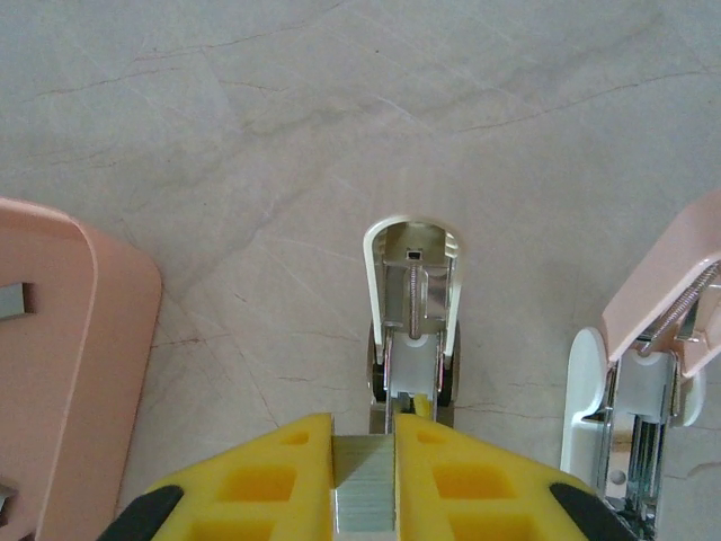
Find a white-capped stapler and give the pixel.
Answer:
(411,282)

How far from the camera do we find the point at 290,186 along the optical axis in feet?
0.545

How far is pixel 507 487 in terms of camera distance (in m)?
0.065

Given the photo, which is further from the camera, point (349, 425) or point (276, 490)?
point (349, 425)

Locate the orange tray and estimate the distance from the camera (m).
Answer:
[107, 338], 0.134 m

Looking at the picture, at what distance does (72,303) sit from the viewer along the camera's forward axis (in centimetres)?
17.3

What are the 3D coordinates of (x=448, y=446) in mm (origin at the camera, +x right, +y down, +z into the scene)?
(16, 29, 74)

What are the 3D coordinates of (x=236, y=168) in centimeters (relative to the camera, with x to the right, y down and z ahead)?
(-4.6, -4.0, 17.0)

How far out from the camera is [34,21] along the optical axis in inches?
7.56

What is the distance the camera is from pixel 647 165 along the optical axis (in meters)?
0.148

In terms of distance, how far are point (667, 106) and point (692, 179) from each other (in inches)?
1.04

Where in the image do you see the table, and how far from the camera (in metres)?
(282,124), 0.169 metres

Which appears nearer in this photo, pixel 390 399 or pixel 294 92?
pixel 390 399

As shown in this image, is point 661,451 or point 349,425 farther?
point 349,425

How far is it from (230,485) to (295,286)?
0.324 ft

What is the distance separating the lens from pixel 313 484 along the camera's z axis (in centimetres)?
6.4

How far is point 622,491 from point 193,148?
0.186m

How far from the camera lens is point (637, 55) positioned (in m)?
0.152

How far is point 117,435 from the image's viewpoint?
0.153m
